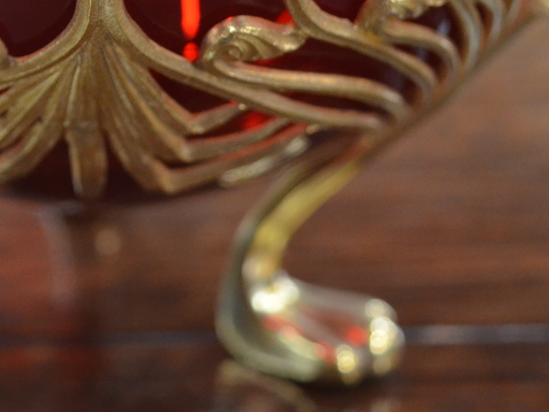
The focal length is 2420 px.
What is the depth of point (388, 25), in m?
0.262
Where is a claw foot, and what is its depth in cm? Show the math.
Location: (309, 332)
Edge pixels: (218, 318), (404, 347)
Size in pixels = √((404 - 218)² + (347 - 318)²) = 188 px
Real size ≈ 2.3 cm
Distance = focal length · real size / size in pixels = 2420 · 2.3 / 188 = 29.6 cm
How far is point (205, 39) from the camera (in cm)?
25.4
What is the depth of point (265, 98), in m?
0.264
